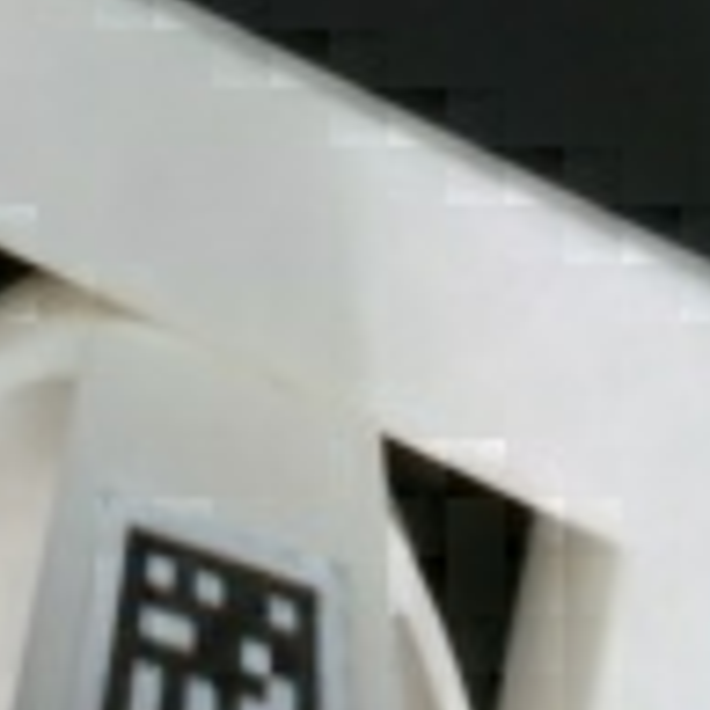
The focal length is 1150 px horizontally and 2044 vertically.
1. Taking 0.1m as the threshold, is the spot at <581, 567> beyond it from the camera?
yes
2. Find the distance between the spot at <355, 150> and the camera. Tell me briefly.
The spot at <355, 150> appears at a camera distance of 0.136m.
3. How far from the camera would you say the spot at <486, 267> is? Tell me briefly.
The spot at <486, 267> lies at roughly 0.139m from the camera.
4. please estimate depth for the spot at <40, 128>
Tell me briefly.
From the lens, the spot at <40, 128> is about 0.130m away.
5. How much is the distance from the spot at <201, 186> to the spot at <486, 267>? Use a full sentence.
Measured in 3D, the distance from the spot at <201, 186> to the spot at <486, 267> is 0.034m.
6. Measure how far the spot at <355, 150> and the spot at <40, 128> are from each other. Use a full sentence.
Taking depth into account, the spot at <355, 150> and the spot at <40, 128> are 0.037m apart.
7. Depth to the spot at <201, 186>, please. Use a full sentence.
The camera sees the spot at <201, 186> at a depth of 0.134m.
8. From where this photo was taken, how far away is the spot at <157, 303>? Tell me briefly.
The spot at <157, 303> appears at a camera distance of 0.135m.
